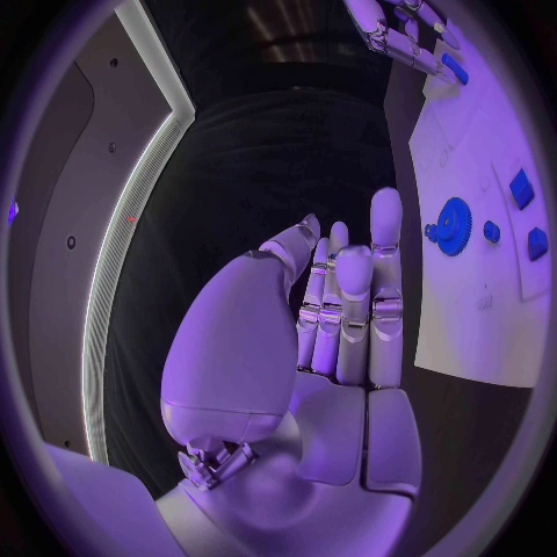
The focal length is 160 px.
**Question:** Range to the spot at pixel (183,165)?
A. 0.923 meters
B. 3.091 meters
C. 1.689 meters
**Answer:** A

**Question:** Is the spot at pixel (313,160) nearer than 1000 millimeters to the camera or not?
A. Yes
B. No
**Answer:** A

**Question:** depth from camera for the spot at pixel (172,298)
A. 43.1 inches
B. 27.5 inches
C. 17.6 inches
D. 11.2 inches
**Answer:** B

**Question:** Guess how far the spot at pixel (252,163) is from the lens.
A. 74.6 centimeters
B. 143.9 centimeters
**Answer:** A

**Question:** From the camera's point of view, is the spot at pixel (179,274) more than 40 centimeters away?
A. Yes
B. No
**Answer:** A

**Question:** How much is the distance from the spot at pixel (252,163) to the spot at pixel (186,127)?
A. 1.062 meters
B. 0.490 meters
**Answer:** A

